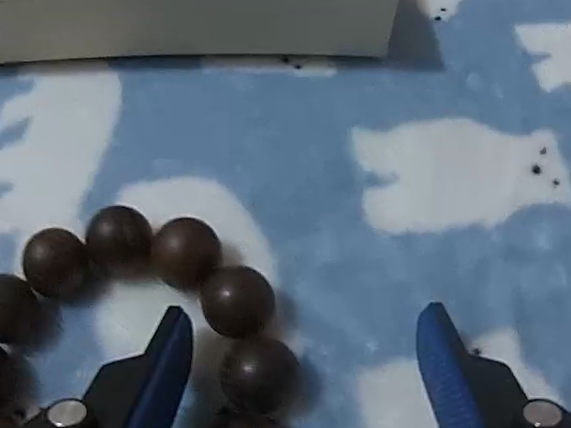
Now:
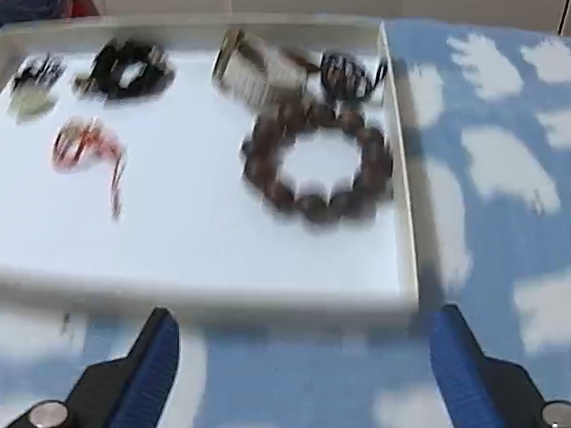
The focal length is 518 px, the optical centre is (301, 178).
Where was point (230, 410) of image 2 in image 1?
[151, 148]
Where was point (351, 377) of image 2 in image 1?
[315, 104]
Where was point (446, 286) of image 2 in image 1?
[432, 16]
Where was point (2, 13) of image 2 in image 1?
out of view
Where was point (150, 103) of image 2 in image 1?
out of view
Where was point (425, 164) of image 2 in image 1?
out of view
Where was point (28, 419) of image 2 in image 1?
on the gripper
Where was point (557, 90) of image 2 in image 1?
out of view
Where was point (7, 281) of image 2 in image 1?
out of view
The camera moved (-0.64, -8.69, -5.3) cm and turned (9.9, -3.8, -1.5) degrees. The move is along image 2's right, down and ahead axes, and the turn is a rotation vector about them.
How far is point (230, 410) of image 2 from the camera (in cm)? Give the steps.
Same point in image 1: (151, 148)
Lens distortion: too large to triangulate
Depth ≈ 21.5 cm
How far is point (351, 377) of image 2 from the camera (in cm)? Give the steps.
Same point in image 1: (315, 104)
Lens distortion: too large to triangulate
Depth ≈ 22.7 cm
